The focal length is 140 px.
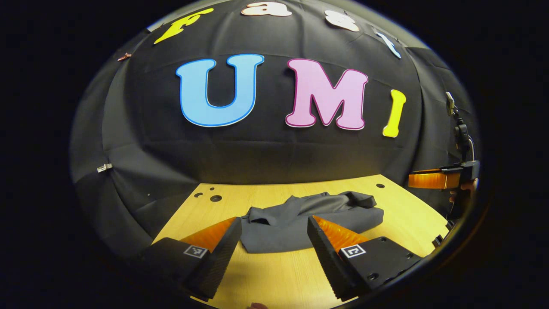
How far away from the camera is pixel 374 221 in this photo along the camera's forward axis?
33.9 centimetres

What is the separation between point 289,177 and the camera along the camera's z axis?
0.632 meters

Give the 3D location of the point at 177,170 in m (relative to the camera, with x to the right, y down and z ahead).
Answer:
(-0.472, 0.083, 0.547)

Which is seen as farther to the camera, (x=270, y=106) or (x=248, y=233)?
(x=270, y=106)

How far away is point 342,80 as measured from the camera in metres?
0.420

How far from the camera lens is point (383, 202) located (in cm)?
43.8

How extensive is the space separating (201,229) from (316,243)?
0.398 meters

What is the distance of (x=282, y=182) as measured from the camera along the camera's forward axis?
643mm

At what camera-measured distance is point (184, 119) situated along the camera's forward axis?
0.437 meters

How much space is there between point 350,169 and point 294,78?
555 millimetres

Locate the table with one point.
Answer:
[283, 279]

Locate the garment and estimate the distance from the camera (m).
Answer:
(286, 229), 0.355 m

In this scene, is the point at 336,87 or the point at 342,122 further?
the point at 342,122

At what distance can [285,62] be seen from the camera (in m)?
0.389

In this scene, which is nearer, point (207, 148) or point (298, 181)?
point (207, 148)

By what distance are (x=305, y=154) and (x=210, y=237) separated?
20.67 inches

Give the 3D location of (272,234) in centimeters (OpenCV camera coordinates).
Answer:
(-0.4, 25.6, 32.9)

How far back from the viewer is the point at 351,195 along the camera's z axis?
1.528ft

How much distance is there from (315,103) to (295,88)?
0.095m
